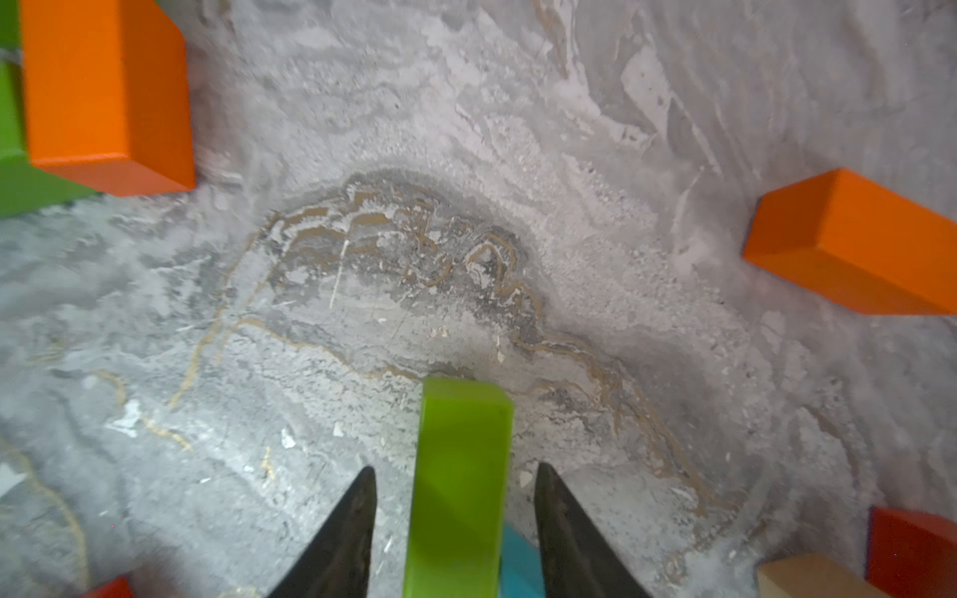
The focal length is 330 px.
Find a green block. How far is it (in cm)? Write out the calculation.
Position in the image: (456, 522)
Endpoints: (414, 487), (505, 495)
Apparent size = sqrt((505 - 414)^2 + (495 - 487)^2) = 91 px
Physical size: about 2.9 cm
Depth = focal length * physical size / apparent size = 330 * 2.9 / 91 = 10.5 cm
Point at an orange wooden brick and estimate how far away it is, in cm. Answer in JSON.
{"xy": [842, 237], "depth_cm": 11.8}
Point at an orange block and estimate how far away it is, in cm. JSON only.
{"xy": [104, 51], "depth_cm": 10.4}
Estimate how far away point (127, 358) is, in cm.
12.9
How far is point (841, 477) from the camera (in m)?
0.144
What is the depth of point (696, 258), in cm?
14.4
